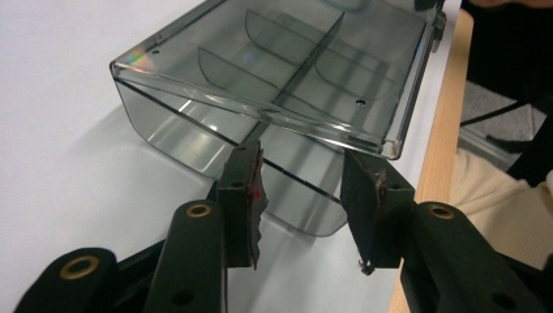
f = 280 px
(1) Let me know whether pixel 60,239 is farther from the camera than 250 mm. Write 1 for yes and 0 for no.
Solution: 0
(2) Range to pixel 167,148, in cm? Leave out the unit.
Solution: 15.4
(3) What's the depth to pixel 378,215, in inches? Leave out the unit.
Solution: 2.9
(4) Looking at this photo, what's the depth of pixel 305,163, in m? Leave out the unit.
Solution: 0.173
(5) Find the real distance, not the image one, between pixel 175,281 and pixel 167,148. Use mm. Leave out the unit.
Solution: 114
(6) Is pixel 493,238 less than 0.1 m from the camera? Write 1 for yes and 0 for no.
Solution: 0
